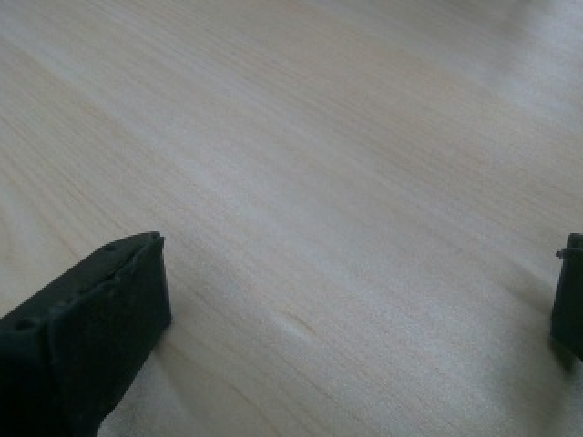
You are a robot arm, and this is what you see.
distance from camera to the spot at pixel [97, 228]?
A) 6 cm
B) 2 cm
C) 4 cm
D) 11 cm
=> D)
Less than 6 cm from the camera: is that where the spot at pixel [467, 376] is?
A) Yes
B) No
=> B)
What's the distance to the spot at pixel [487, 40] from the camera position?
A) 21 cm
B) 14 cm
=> B)
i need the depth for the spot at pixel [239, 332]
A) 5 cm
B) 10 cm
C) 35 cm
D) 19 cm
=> B)
